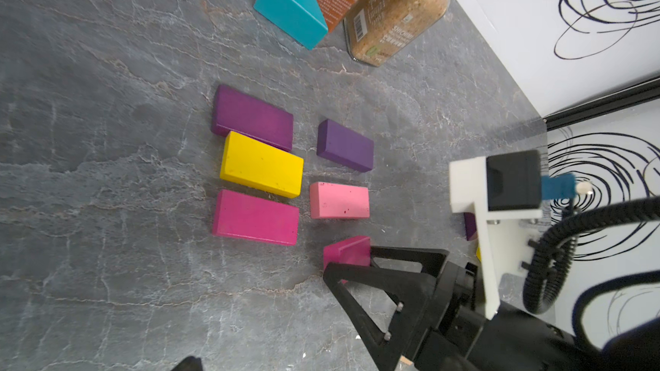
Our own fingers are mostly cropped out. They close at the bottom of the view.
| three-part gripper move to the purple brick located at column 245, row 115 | Left: 5 cm; up: 7 cm; forward: 14 cm. |
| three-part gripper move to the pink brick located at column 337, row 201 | Right: 1 cm; up: 0 cm; forward: 15 cm. |
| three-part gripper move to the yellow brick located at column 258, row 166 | Left: 5 cm; up: 4 cm; forward: 12 cm. |
